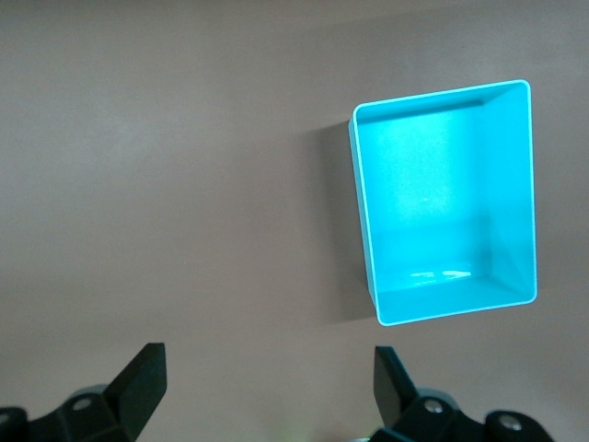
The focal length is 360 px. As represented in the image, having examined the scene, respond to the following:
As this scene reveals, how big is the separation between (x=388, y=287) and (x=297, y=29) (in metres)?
0.451

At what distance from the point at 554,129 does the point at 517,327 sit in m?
0.352

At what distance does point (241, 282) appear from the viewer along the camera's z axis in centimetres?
61.6

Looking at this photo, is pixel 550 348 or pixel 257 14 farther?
pixel 550 348

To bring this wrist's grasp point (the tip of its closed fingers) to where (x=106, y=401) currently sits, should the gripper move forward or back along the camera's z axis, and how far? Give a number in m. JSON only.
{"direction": "back", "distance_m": 0.052}

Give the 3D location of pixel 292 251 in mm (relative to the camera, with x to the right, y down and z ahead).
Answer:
(-8, 50, 609)

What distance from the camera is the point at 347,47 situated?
1.822 feet

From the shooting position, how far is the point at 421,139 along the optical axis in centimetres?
58.3

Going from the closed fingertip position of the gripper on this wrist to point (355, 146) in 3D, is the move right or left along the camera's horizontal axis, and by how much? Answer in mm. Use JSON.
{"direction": "right", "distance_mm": 95}

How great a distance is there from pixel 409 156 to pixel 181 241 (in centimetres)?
40.7

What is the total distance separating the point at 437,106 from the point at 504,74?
0.402 feet

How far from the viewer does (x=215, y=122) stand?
57.0cm

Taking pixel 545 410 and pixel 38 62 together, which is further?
pixel 545 410

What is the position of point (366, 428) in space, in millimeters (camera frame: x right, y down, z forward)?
(133, 392, 672)

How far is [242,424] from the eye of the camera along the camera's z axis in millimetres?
664

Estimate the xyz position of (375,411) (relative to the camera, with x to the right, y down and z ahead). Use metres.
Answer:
(0.147, 0.355, 0.666)

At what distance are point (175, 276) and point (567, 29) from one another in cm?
75.3

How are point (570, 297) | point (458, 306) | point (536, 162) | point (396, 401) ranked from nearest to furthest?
point (396, 401) → point (458, 306) → point (536, 162) → point (570, 297)

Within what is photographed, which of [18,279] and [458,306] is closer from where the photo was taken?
[458,306]

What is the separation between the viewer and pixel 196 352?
2.087 feet

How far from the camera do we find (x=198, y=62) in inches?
21.78

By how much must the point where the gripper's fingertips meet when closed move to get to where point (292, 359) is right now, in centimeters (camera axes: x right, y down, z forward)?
(0.3, 18.8, 48.0)

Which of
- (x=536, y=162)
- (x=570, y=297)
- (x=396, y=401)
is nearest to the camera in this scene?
(x=396, y=401)

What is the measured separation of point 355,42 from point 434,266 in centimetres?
39.3

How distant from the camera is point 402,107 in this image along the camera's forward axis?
0.525 meters

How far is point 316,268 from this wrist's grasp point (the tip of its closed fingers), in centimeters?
45.4

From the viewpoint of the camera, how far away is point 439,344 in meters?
0.646
